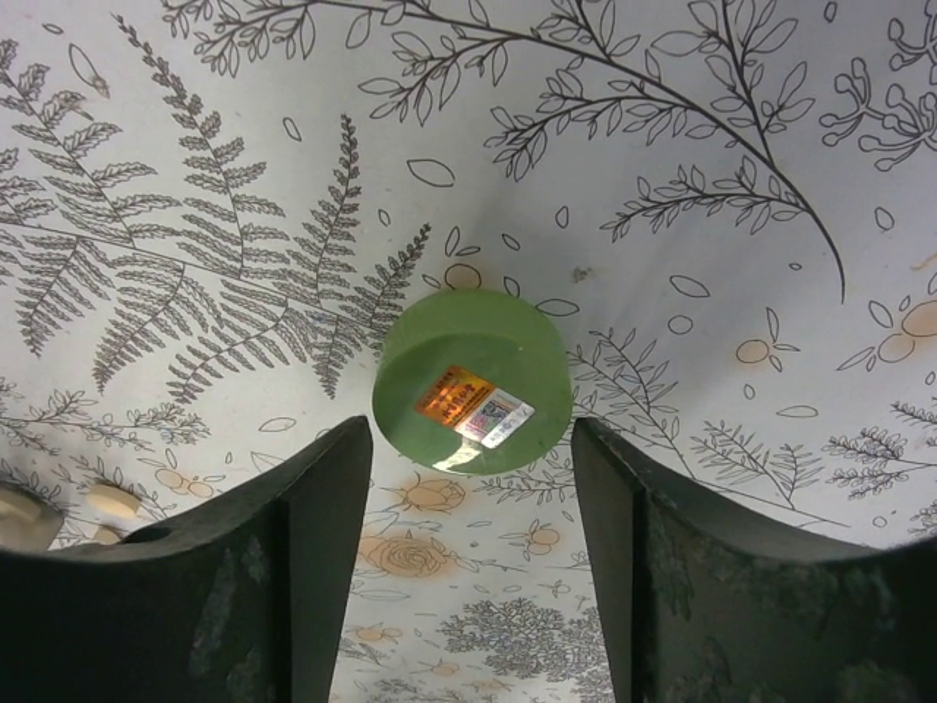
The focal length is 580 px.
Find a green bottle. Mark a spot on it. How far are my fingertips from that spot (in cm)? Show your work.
Where the fingertips would meet: at (467, 432), depth ≈ 14.9 cm
Green bottle: at (473, 391), depth ≈ 13.6 cm
Ahead = object depth - fingertip depth = 13.6 - 14.9 = -1.3 cm
Right of the fingertips ≈ 0.2 cm
Down from the fingertips ≈ -1.1 cm
Distance = sqrt(ahead^2 + right^2 + down^2) = sqrt((-1.3)^2 + 0.2^2 + (-1.1)^2) = 1.7 cm
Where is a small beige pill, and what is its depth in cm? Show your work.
Position in the image: (109, 498)
Opposite edges: (88, 490), (137, 511)
Apparent size = sqrt((137 - 88)^2 + (511 - 490)^2) = 53 px
Actual size ≈ 1.7 cm
Depth = focal length * actual size / apparent size = 580 * 1.7 / 53 = 18.6 cm
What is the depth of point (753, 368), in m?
0.15
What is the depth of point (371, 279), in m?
0.14
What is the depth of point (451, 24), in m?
0.10
